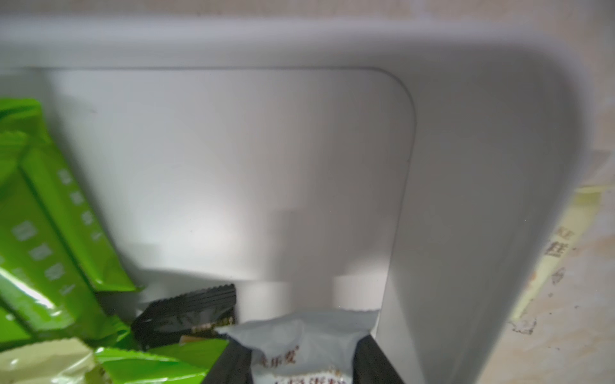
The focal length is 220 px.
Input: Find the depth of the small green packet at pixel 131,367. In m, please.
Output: 0.090 m
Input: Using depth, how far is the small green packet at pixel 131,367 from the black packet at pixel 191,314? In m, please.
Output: 0.027 m
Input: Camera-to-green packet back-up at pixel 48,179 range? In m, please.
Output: 0.076 m
